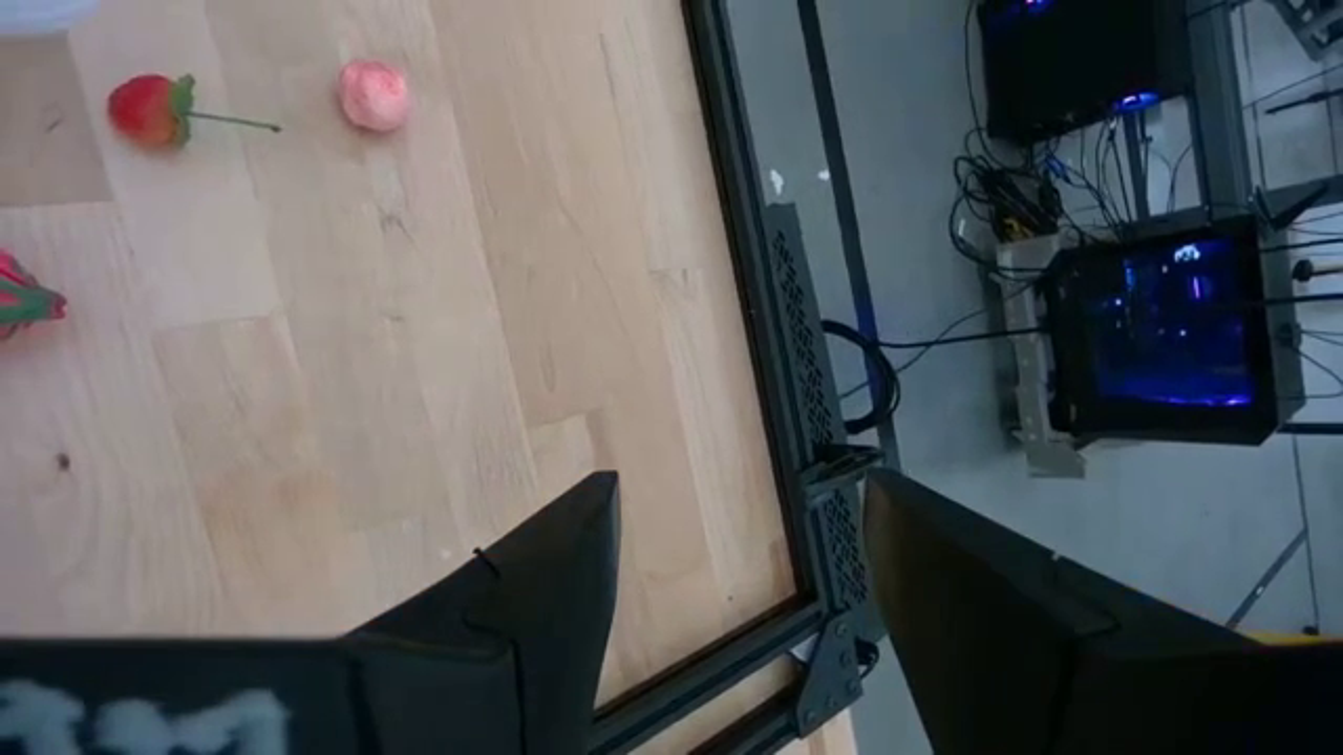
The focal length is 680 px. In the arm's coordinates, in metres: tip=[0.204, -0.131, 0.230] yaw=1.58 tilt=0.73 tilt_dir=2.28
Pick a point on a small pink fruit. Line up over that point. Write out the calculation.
Small pink fruit: at (374, 93)
Going straight down, the gripper lands at: (393, 458)
Gap right in the picture ≈ -0.019 m
Gap up in the picture ≈ 0.157 m
Picture right, in the arm's axes = (cos(yaw), sin(yaw)) = (cos(1.58), sin(1.58)) = (-0.009, 1.000)
Picture up, in the arm's axes = (-sin(yaw), cos(yaw)) = (-1.000, -0.009)
Move = gap right × picture right + gap up × picture up = -0.019 × (-0.009, 1.000) + 0.157 × (-1.000, -0.009) = (-0.157, -0.020) m
Goal = tip + move = (0.204, -0.131) + (-0.157, -0.020) = (0.047, -0.151) m
Length of the move = √((-0.157)² + (-0.020)²) = 0.158 m
Lined up before moving (within 0.02 m)? 0.158 ≥ 0.02, so no
